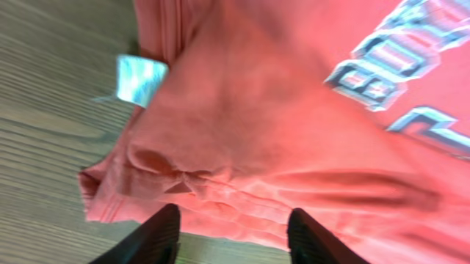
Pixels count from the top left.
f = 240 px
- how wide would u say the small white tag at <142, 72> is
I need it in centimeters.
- I'd put it at 2.4 centimeters.
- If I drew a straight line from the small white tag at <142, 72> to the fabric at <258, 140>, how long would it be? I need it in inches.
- Approximately 3.4 inches.
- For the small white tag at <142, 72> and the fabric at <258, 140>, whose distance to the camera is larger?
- I think the fabric.
